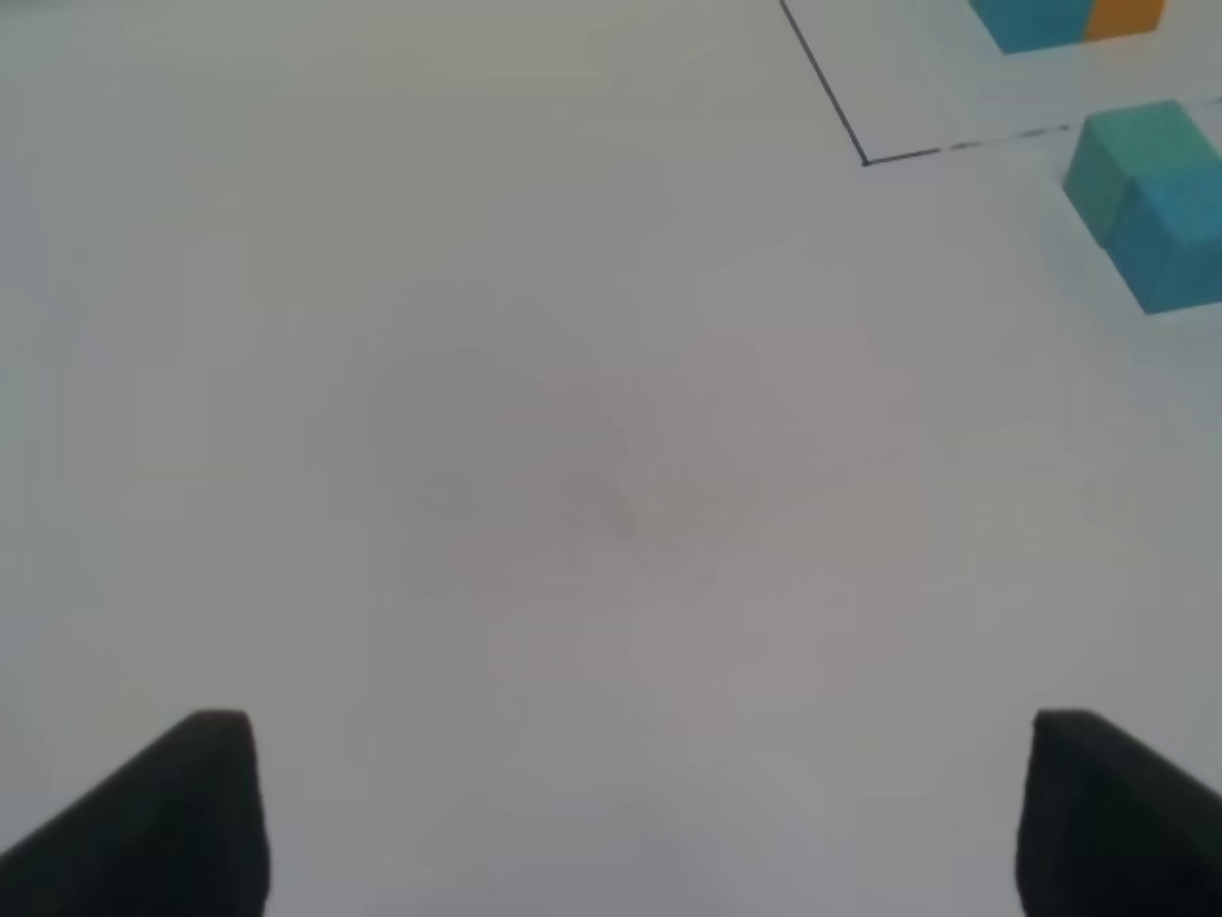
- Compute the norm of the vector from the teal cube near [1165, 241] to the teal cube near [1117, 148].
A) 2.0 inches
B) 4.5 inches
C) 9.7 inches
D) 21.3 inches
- A
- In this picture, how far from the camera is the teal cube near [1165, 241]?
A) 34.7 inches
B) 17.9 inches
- B
